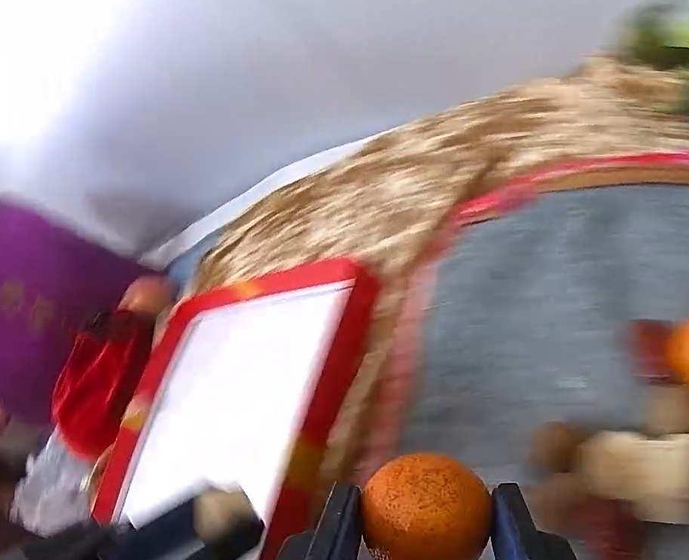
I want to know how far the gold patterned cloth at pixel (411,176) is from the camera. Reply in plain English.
The gold patterned cloth at pixel (411,176) sits about 33.4 centimeters away.
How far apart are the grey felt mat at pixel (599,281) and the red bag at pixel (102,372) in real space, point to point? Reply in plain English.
They're about 45.4 centimeters apart.
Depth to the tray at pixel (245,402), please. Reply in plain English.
Around 32.3 centimeters.
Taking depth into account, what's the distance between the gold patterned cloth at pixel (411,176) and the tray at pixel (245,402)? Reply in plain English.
20.3 centimeters
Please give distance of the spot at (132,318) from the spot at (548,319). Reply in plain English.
About 44.3 centimeters apart.
